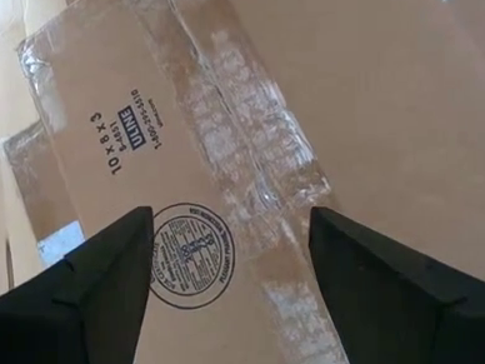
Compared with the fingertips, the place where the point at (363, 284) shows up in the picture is lower.
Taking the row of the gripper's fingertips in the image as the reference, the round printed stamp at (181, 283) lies below it.
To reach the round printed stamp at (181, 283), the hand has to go left.
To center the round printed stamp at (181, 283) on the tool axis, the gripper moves 1.8 cm left and 7.4 cm down.
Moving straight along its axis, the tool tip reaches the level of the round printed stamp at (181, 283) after 7.0 cm.
